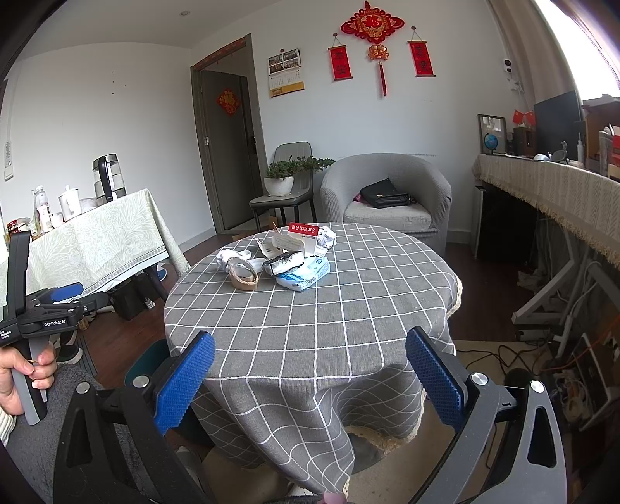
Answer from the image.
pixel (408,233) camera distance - 46.2 in
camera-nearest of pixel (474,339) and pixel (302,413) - Pixel (302,413)
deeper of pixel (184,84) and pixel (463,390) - Pixel (184,84)
